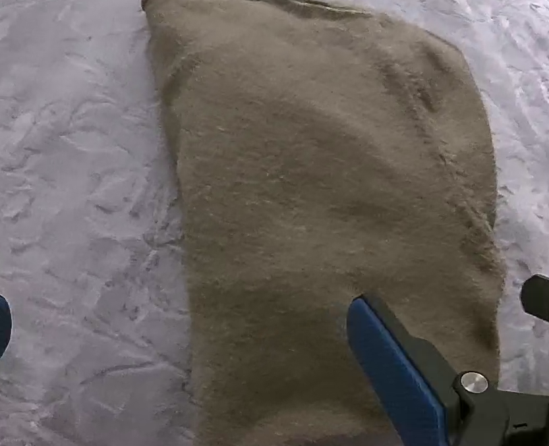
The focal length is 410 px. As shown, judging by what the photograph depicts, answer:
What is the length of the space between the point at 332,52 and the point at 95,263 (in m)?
0.192

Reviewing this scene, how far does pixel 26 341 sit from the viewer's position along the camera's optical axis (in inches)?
7.10

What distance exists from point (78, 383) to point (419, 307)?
0.624ft

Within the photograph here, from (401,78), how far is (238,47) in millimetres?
111

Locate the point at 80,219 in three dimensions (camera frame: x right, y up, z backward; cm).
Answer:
(-10.4, 0.1, -19.9)

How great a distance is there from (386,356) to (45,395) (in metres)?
0.178

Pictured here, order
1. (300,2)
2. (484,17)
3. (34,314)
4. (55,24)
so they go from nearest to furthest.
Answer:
(34,314) < (55,24) < (300,2) < (484,17)

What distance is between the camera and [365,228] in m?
0.218

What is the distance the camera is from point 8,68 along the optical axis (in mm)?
201

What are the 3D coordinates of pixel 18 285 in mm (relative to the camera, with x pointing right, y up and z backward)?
(-135, -38, -184)

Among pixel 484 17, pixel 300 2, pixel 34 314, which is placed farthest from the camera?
pixel 484 17

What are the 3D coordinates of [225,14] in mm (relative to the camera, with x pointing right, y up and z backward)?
(-26, 130, -227)

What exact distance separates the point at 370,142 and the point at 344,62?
2.18 inches

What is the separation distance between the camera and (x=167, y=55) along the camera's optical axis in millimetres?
215

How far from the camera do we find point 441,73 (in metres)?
0.257

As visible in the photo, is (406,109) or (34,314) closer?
(34,314)

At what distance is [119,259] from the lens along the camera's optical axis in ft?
0.657

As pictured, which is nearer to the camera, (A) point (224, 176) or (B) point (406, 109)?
(A) point (224, 176)

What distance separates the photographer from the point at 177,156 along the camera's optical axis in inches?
8.08

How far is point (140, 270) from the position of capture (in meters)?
0.202

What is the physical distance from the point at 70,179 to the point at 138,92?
0.215 ft

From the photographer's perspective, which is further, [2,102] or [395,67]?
[395,67]

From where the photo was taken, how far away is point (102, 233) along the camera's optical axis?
0.201 metres
